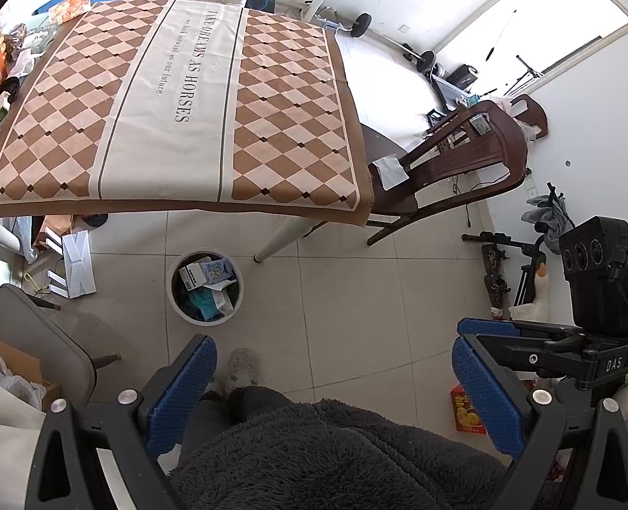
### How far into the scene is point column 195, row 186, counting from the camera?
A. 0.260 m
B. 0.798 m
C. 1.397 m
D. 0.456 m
D. 0.456 m

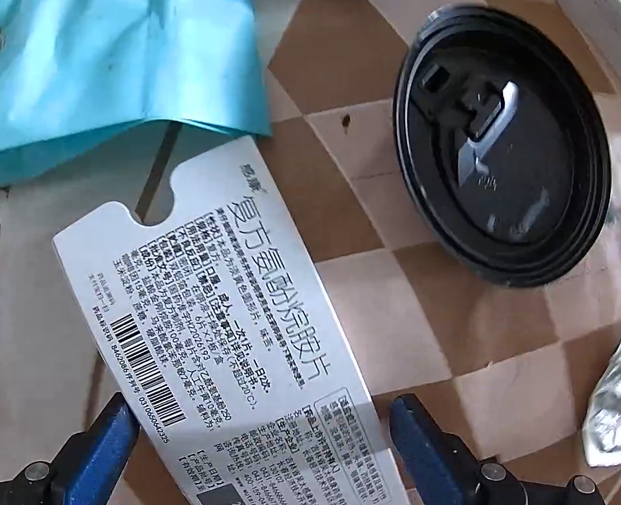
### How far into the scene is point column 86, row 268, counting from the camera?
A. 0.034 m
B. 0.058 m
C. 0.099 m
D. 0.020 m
C. 0.099 m

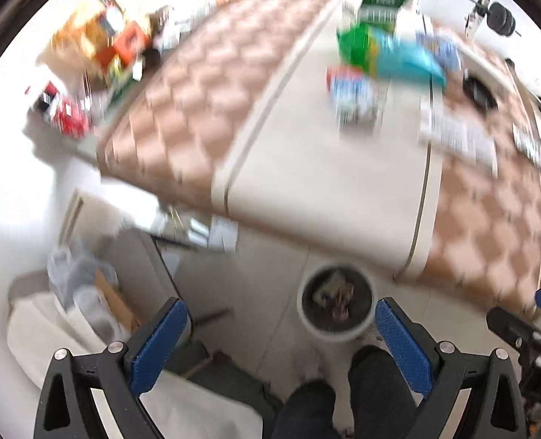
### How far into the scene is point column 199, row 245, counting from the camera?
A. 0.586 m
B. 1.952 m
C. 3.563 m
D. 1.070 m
D. 1.070 m

